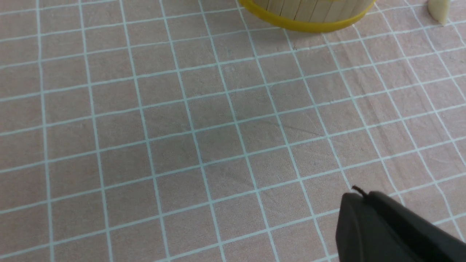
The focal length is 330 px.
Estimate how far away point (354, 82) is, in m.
0.409
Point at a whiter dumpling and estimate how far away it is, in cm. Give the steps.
Location: (441, 13)
Opposite edges: (429, 12), (448, 12)
Size in pixels = 448 − 429 = 19 px
Actual size ≈ 2.8 cm
Distance from the camera = focal length × actual size ÷ size in pixels = 330 × 2.8 ÷ 19 = 48.6 cm
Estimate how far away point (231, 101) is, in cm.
37.2
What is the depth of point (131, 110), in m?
0.351
